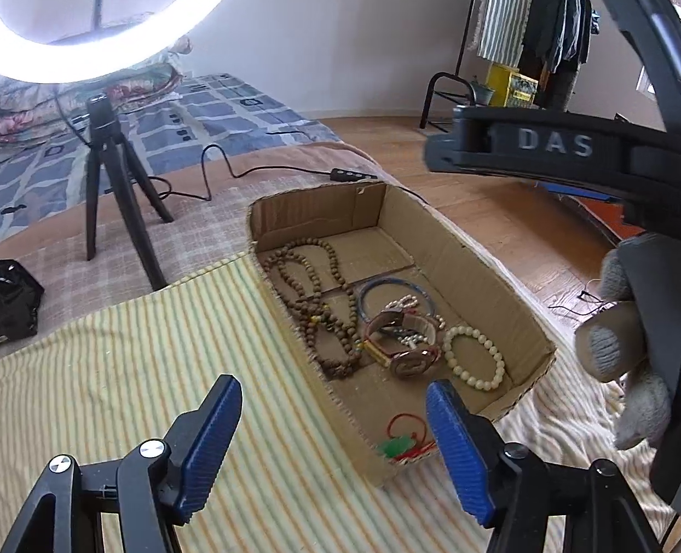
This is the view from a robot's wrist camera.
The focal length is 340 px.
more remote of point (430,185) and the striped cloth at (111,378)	point (430,185)
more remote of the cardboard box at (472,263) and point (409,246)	point (409,246)
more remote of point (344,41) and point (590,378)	point (344,41)
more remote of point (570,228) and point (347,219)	point (570,228)
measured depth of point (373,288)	0.321 m
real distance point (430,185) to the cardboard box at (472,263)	1.050 m
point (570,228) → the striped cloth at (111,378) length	1.595 m
